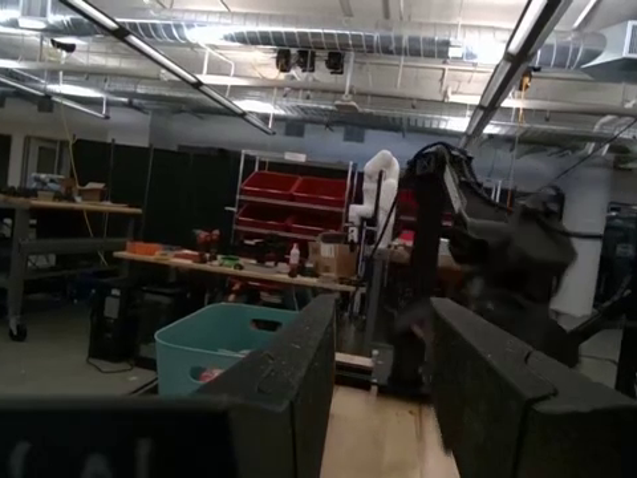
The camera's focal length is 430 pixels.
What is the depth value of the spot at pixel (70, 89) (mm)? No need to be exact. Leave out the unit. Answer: 5160
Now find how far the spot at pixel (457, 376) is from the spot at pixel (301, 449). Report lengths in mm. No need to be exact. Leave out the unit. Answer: 34
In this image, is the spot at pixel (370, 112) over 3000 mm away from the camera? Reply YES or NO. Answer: YES.
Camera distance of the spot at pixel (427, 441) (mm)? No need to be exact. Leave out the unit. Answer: 593
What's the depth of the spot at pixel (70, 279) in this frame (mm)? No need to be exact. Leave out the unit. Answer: 3722
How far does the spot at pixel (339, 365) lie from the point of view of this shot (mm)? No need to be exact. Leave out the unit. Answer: 841
